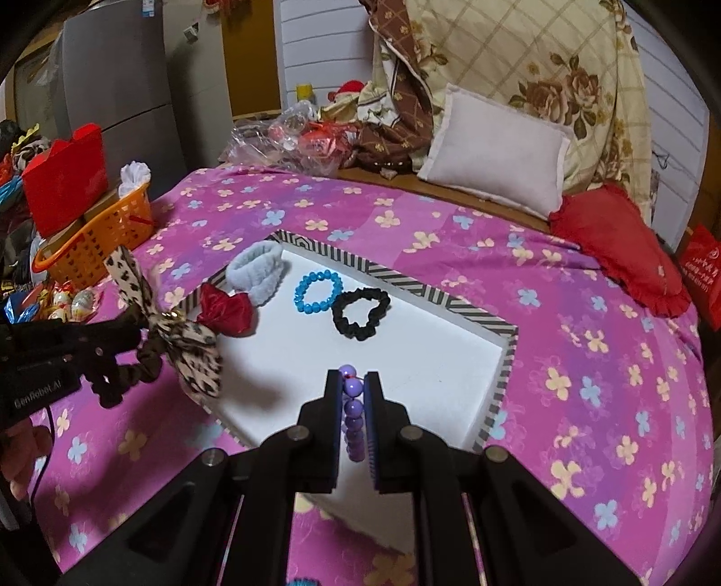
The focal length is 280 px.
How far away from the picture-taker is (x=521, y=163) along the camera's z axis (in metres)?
0.547

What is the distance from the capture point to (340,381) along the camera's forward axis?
0.368 ft

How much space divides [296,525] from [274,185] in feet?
2.163

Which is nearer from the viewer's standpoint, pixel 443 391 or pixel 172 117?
pixel 443 391

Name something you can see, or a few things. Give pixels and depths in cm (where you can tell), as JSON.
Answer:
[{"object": "orange basket", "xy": [106, 239]}, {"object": "grey fluffy band", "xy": [257, 269]}, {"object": "leopard-print bow", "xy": [180, 343], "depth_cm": 15.0}, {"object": "red cushion", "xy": [622, 248]}, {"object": "red scrunchie", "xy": [228, 309], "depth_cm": 28.4}, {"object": "blue bead bracelet", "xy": [318, 291]}]

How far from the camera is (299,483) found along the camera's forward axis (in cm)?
6.7

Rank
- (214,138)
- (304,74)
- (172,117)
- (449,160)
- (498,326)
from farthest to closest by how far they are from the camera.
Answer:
1. (214,138)
2. (172,117)
3. (304,74)
4. (449,160)
5. (498,326)

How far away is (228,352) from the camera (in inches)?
10.82

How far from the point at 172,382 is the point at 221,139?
1.496 metres

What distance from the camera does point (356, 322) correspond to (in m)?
0.280

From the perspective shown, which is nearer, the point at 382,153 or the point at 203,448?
the point at 203,448

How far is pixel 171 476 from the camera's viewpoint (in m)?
0.179

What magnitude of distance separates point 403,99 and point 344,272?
2.119 feet

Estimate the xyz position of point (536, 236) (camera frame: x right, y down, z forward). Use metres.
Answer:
(0.338, -0.128, 0.398)

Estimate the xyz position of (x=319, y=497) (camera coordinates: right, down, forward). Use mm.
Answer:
(-22, 147, 177)

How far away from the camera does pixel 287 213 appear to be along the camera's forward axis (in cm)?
47.9

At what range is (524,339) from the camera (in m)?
0.272

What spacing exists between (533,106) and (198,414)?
3.447ft
